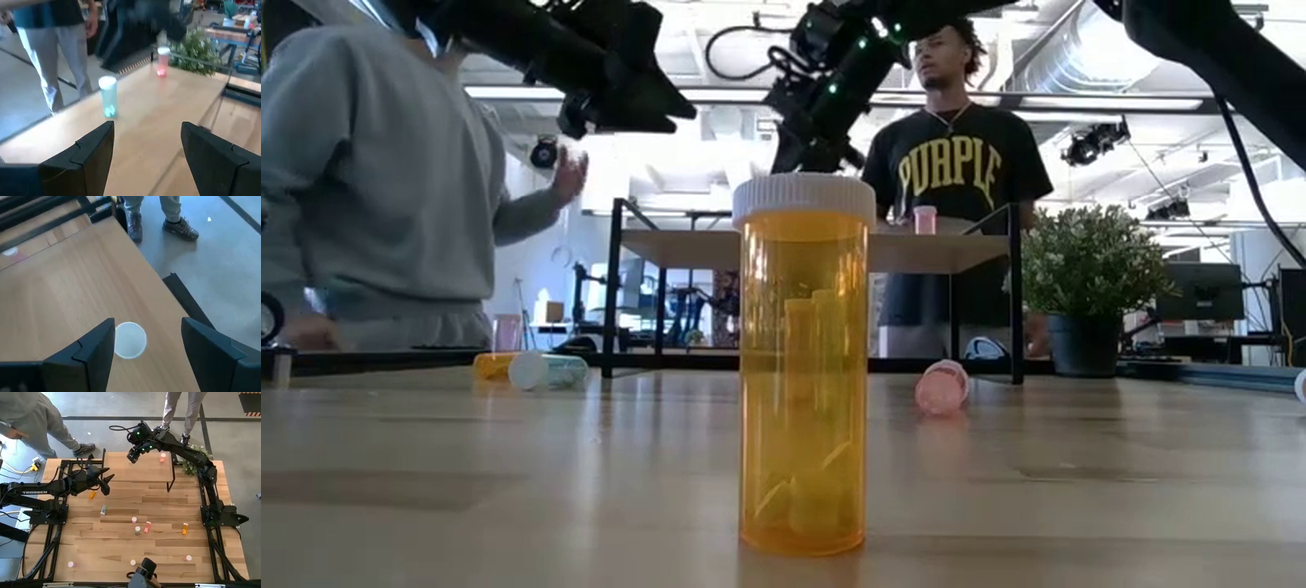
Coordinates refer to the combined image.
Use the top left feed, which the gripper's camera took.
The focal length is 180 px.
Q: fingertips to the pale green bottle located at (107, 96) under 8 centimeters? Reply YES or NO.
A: NO.
